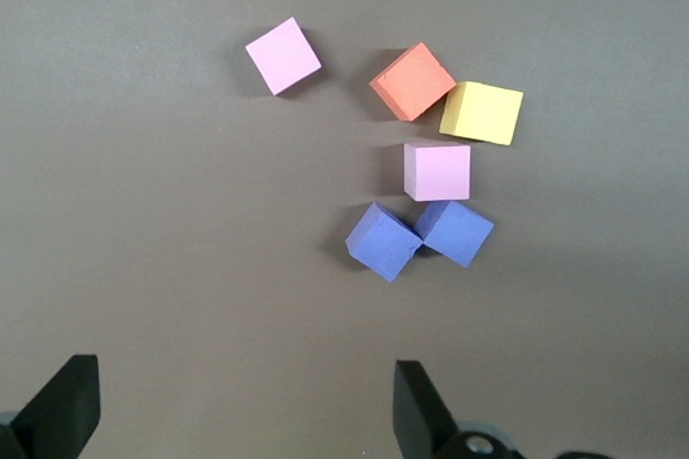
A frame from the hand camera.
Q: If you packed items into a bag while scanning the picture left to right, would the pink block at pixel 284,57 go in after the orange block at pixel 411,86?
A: No.
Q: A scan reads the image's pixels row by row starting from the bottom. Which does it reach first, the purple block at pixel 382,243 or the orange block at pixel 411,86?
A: The purple block.
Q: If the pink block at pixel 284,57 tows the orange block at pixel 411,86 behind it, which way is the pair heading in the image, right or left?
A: Left.
